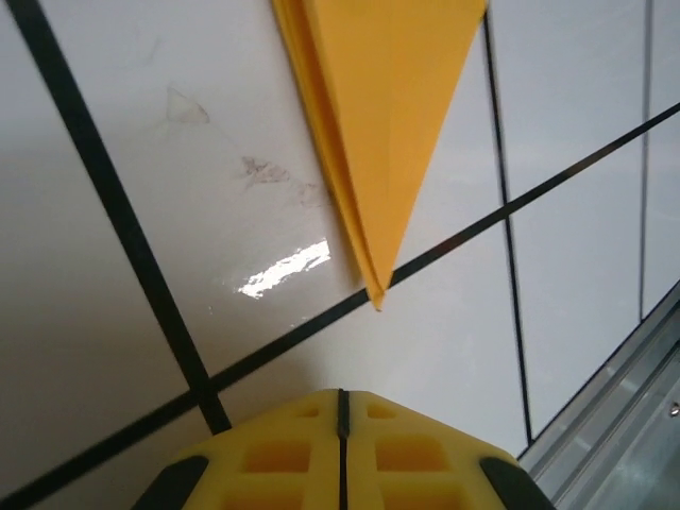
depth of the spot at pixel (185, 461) Approximately 6.3 centimetres.
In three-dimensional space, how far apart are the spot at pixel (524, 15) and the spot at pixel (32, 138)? Approximately 12.4 centimetres.
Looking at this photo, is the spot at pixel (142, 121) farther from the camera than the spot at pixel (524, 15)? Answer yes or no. No.
